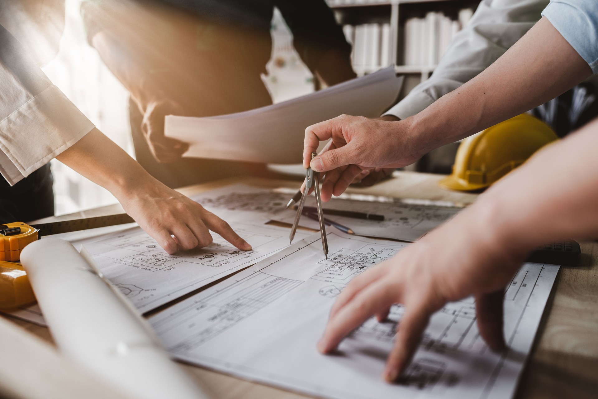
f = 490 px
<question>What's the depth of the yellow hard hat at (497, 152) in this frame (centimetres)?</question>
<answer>Roughly 91.6 centimetres from the viewpoint.</answer>
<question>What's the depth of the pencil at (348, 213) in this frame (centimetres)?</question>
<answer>Roughly 75.4 centimetres from the viewpoint.</answer>
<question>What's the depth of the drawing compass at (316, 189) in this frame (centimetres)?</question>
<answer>Roughly 60.2 centimetres from the viewpoint.</answer>
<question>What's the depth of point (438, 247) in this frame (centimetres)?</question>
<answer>Roughly 34.6 centimetres from the viewpoint.</answer>
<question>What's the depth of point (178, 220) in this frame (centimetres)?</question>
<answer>Roughly 58.9 centimetres from the viewpoint.</answer>
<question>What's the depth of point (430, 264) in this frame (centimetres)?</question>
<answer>Roughly 34.7 centimetres from the viewpoint.</answer>
